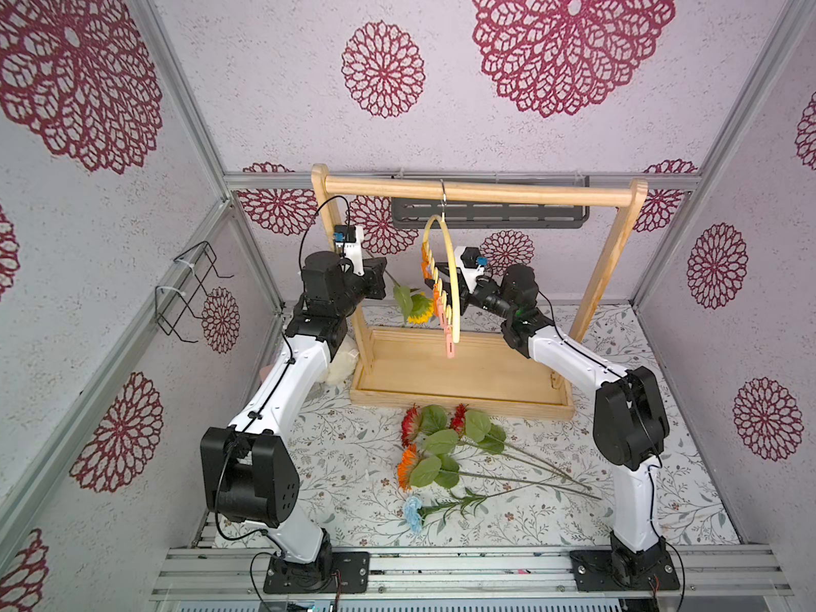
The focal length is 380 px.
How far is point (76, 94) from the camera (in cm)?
58.4
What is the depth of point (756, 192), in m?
0.81
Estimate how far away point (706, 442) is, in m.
0.97
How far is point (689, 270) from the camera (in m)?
1.04
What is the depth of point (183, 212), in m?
0.83
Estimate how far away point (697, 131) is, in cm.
88.0
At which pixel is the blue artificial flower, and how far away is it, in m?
(413, 511), 0.787 m
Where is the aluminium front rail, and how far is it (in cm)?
(708, 570), 77.5 cm
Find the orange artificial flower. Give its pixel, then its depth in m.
(414, 469), 0.821 m
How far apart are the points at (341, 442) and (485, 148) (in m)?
0.80
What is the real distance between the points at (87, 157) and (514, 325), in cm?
75.6
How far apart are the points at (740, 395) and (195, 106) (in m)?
1.37
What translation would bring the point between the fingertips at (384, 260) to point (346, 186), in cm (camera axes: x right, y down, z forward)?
-3.8, -9.0, -16.9
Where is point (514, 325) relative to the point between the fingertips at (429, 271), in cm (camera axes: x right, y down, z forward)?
16.5, 11.6, -8.0
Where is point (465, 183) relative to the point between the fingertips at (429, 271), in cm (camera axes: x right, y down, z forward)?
6.6, -11.2, -17.8
